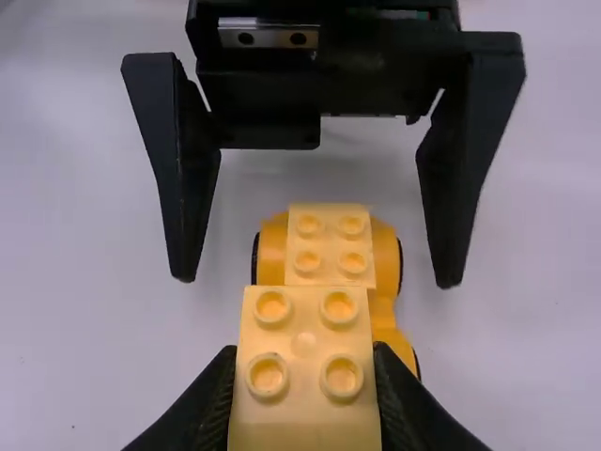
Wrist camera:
Is it more than 4.2 inches from the camera to the surface at <219, 277>? Answer: Yes.
How far does the camera sit from the surface at <164, 259>? Answer: I'd say 7.0 inches.
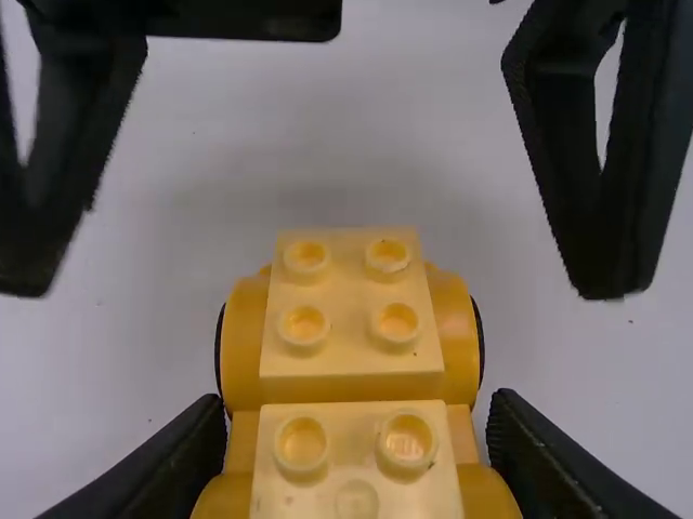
Is it more than 1.4 inches from the camera to the surface at <327, 417>? Answer: Yes.
How far does the camera sit from the surface at <573, 44>? Answer: I'd say 3.9 inches.
